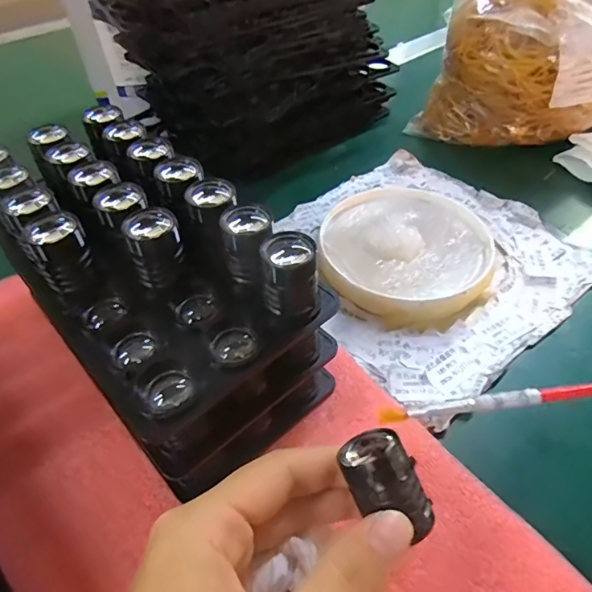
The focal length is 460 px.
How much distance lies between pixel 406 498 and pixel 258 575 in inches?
2.32

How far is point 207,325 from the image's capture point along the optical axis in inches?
7.87

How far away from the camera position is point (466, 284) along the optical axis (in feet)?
0.984

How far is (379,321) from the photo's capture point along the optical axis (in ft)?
0.973

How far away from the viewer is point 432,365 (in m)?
0.273

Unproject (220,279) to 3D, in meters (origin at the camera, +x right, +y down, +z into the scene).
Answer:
(-0.034, -0.007, 0.210)

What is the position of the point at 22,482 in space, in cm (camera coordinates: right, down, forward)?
(-13.0, 8.9, 22.0)

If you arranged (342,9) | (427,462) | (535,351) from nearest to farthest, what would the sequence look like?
(427,462)
(535,351)
(342,9)

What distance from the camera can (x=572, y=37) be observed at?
0.349 m

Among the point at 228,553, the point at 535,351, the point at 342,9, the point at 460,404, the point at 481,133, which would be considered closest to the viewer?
the point at 228,553

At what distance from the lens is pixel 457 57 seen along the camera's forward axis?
1.325 feet

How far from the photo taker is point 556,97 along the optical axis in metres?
0.388

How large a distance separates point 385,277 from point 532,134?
0.754 feet

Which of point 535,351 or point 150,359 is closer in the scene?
point 150,359

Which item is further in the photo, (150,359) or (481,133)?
(481,133)

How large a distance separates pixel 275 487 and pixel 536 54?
1.284ft

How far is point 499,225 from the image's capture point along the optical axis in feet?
1.183

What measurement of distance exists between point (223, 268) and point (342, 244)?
136 mm

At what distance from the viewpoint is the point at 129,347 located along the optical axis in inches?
7.68

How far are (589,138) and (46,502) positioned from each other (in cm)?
48.1

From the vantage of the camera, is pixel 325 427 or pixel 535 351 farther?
pixel 535 351

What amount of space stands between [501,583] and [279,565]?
99mm

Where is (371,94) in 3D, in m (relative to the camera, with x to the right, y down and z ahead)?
(0.075, -0.200, 0.460)
